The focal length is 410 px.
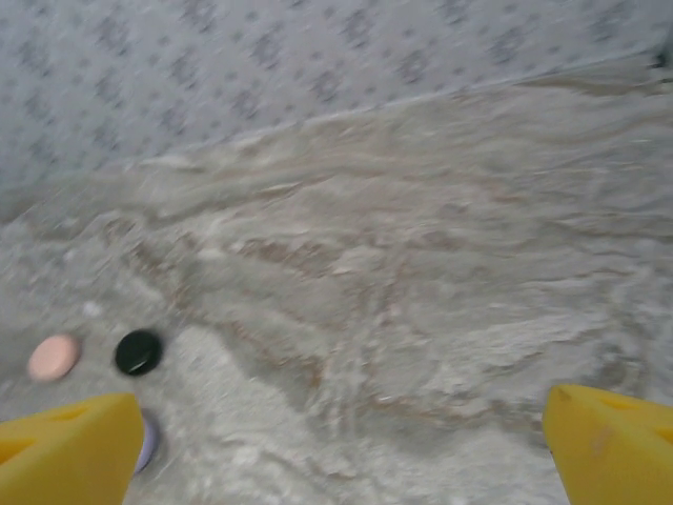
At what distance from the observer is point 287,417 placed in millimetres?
352

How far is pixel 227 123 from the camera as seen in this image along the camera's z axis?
59.8 cm

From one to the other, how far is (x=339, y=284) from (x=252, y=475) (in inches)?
7.22

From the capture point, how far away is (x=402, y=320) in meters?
0.375

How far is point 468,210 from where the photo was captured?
1.389ft

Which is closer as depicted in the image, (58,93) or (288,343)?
(288,343)

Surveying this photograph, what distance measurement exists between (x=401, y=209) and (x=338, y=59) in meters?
0.200

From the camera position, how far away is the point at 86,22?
1.578 ft

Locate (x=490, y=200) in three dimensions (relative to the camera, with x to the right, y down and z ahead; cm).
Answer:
(15.7, -5.3, 42.4)

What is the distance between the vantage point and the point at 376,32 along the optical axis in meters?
0.461

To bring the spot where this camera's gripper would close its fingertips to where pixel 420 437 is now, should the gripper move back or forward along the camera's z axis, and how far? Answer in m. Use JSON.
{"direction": "forward", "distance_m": 0.224}

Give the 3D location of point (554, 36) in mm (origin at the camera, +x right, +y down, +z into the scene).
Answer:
(248, -247, 466)

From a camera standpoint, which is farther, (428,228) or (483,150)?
(483,150)

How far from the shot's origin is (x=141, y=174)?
60.6 centimetres

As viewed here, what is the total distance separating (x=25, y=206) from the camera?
63.5cm

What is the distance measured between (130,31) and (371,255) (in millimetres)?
396

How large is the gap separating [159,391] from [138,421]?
0.341 metres

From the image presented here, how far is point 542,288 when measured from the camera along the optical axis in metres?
0.359

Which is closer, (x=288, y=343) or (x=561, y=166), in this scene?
(x=288, y=343)

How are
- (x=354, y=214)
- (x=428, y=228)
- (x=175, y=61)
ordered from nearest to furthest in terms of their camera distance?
1. (x=428, y=228)
2. (x=354, y=214)
3. (x=175, y=61)

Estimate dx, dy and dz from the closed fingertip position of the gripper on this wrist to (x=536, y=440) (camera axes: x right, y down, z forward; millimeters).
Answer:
(144, 102, 204)

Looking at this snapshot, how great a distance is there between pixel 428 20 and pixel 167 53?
1.047 feet

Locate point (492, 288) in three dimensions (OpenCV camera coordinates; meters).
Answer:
(0.139, 0.033, 0.370)

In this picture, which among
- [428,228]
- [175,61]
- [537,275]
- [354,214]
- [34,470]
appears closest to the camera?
[34,470]

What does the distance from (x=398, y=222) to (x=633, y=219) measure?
21.7 cm

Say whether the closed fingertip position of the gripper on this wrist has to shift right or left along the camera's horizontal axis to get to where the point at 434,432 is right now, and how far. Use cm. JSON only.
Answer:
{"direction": "right", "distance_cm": 7.4}

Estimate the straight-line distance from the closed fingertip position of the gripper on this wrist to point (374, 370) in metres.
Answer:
0.272
